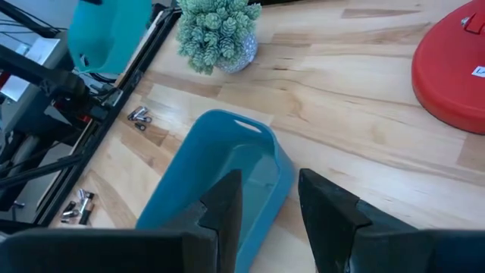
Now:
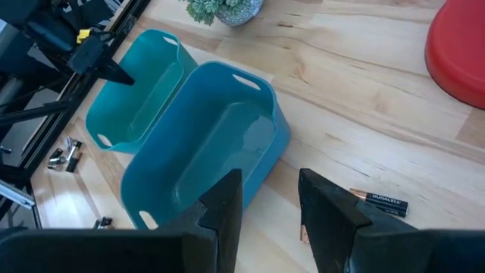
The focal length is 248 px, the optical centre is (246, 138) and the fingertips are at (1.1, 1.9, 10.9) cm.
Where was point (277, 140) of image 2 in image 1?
[283, 179]
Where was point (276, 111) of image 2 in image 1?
[278, 151]
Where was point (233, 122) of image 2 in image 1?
[239, 163]
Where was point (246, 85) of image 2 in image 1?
[247, 128]
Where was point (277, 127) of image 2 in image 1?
[281, 167]
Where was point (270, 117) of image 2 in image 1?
[273, 156]
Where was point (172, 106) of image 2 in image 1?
[180, 152]
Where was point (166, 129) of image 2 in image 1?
[175, 175]
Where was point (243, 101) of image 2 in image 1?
[246, 143]
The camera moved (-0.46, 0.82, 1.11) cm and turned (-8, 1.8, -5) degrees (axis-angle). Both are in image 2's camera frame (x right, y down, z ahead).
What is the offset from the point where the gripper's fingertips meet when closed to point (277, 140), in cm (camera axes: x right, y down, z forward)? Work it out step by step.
In image 1: (283, 179)
Lens distortion: small
Without the rotation = (283, 179) rotated by (8, -1.8, 5) degrees = (272, 147)
Parallax in y = 147 - 140 = 7 px, too small to triangulate
Depth: about 25.9 cm
Right of the camera = (x - centre x) * depth / focal length = (277 - 246) * 25.9 / 248 = 3.2 cm
Down from the camera = (y - centre y) * depth / focal length = (140 - 138) * 25.9 / 248 = 0.2 cm
Offset = (right, down, depth) - fingertips = (3.2, 0.2, 25.9) - (1.1, 1.9, 10.9) = (2.1, -1.7, 15.0) cm
Between the fingers? no
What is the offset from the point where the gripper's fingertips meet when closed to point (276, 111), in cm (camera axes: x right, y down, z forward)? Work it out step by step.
In image 1: (278, 151)
Lens distortion: small
Without the rotation = (278, 151) rotated by (8, -1.8, 5) degrees = (270, 119)
Parallax in y = 119 - 111 = 8 px, too small to triangulate
Depth: about 23.3 cm
Right of the camera = (x - centre x) * depth / focal length = (276 - 246) * 23.3 / 248 = 2.8 cm
Down from the camera = (y - centre y) * depth / focal length = (111 - 138) * 23.3 / 248 = -2.5 cm
Offset = (right, down, depth) - fingertips = (2.8, -2.5, 23.3) - (1.1, 1.9, 10.9) = (1.7, -4.4, 12.4) cm
Between the fingers? no
